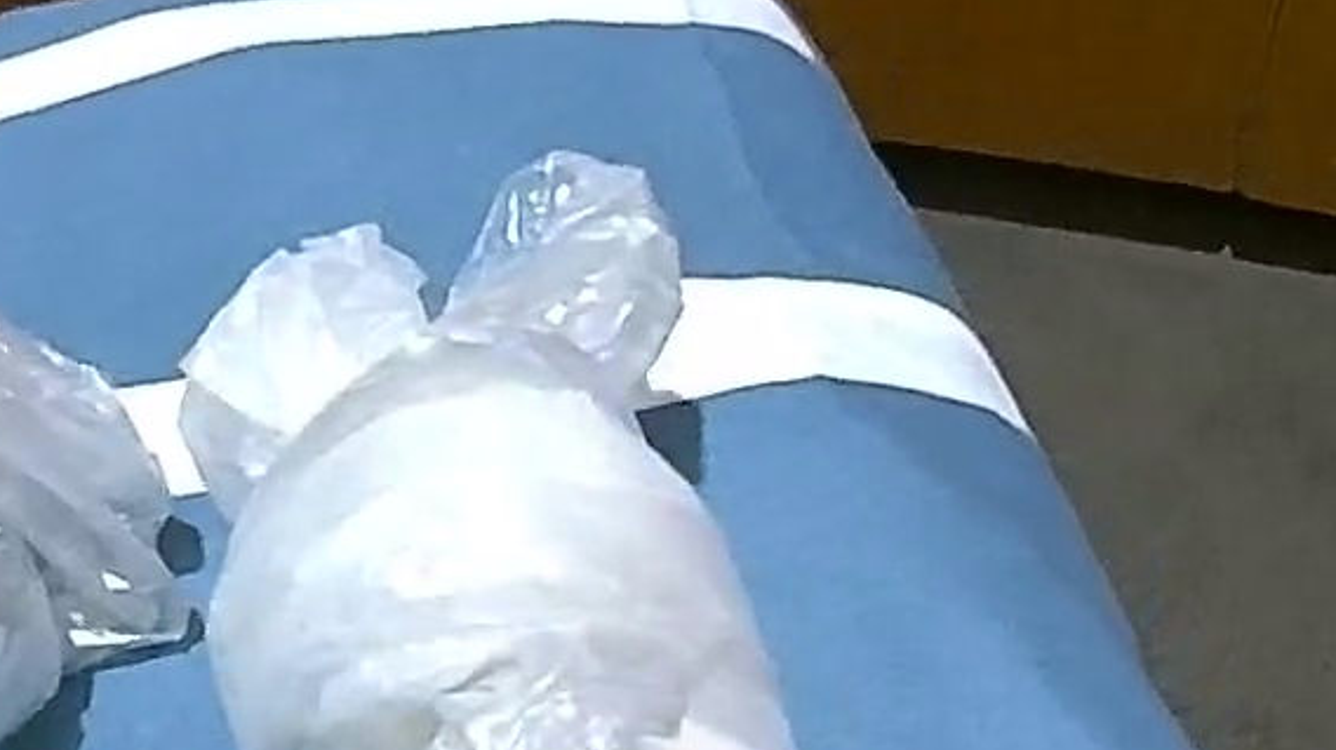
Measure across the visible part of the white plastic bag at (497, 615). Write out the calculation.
Physical size ~ 5.2 cm
Opposite edges: (220, 681), (730, 560)
Size in pixels = sqrt((730 - 220)**2 + (681 - 560)**2) = 524 px
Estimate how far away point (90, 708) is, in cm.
19.7
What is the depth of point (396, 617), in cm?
13.1
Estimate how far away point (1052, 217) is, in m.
1.10
